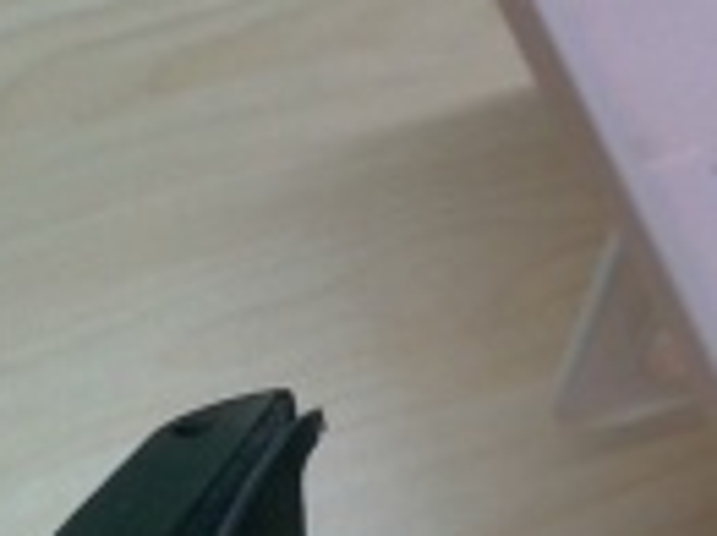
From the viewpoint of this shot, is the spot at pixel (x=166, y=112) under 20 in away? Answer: yep
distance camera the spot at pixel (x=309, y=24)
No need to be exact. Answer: 11 in
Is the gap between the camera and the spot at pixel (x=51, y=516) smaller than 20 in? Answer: yep
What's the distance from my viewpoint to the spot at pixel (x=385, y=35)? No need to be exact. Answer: 11 in
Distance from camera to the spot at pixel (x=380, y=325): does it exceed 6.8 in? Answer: yep
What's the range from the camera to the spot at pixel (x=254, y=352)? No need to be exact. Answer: 10 in
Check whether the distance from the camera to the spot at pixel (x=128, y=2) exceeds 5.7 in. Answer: yep
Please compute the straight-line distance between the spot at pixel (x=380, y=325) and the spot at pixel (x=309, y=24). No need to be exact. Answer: 3 in
